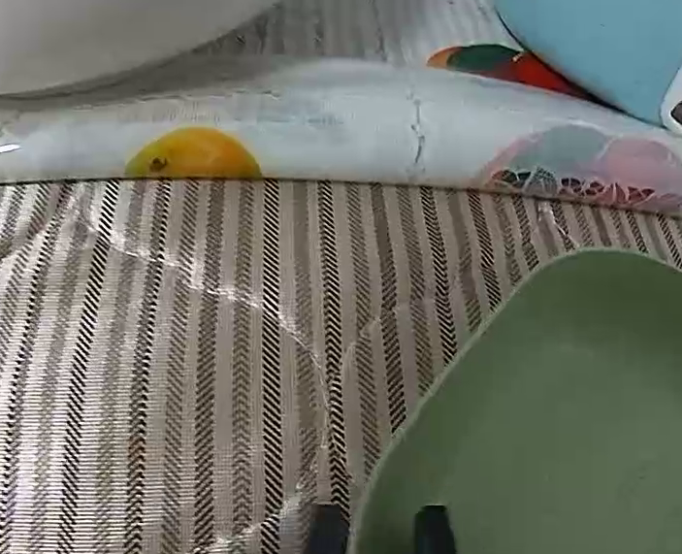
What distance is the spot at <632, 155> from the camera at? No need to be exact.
7 inches
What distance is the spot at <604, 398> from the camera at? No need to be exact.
5 inches
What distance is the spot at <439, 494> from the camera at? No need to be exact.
5 inches
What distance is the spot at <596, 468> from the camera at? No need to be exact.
5 inches
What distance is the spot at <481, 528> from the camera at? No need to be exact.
5 inches
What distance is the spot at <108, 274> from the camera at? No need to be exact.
6 inches
